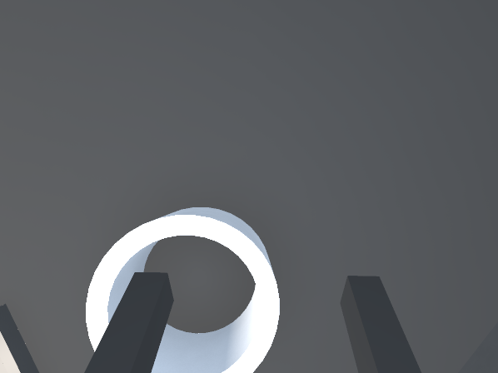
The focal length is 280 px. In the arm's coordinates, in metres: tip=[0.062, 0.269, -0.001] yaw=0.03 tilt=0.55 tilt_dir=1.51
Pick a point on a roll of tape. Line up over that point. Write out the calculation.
Roll of tape: at (178, 347)
Spot straight below the gripper: (254, 255)
Offset right in the image ≈ -0.044 m
Offset up in the image ≈ -0.065 m
Image right, in the arm's axes = (cos(yaw), sin(yaw)) = (cos(0.03), sin(0.03)) = (1.000, 0.030)
Image up, in the arm's axes = (-sin(yaw), cos(yaw)) = (-0.030, 1.000)
Move = offset right × image right + offset up × image up = -0.044 × (1.000, 0.030) + (-0.065) × (-0.030, 1.000) = (-0.042, -0.066) m
New position = tip + move = (0.062, 0.269) + (-0.042, -0.066) = (0.020, 0.203) m
Distance to move = √((-0.042)² + (-0.066)²) = 0.078 m
Lined up to begin with (within 0.02 m)? 0.078 ≥ 0.02, so no
